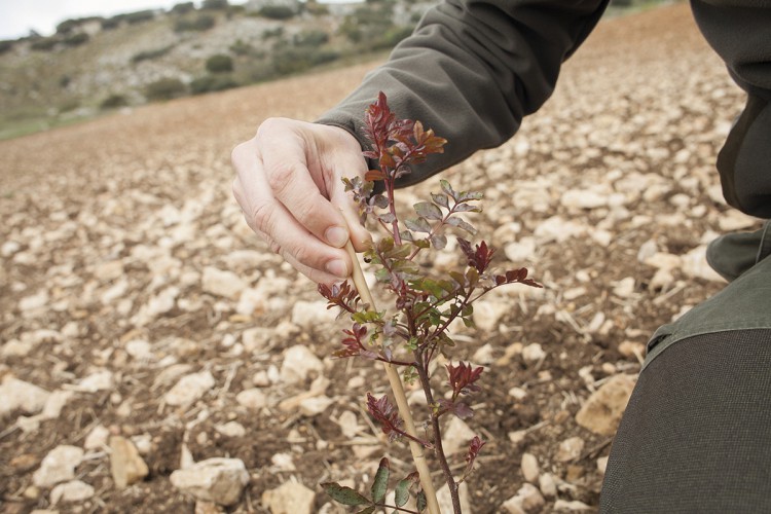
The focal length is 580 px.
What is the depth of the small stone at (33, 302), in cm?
301.5
